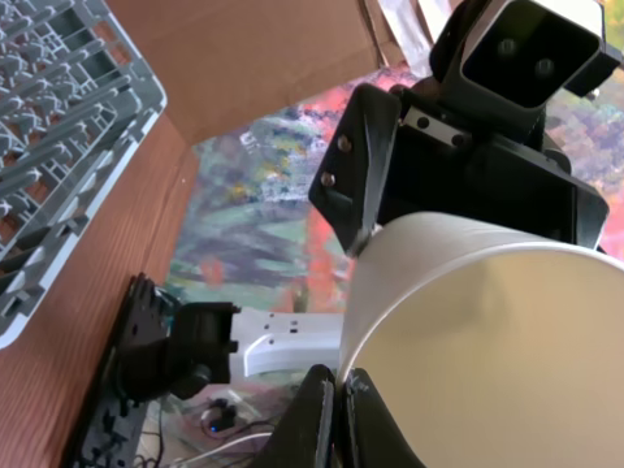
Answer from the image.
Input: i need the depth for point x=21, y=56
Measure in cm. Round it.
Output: Approximately 53 centimeters
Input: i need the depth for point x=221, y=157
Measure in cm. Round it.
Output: Approximately 94 centimeters
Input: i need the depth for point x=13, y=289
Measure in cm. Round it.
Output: Approximately 36 centimeters
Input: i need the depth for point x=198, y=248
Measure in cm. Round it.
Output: Approximately 110 centimeters
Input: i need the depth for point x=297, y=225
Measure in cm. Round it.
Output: Approximately 106 centimeters
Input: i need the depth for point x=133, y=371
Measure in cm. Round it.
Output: Approximately 47 centimeters
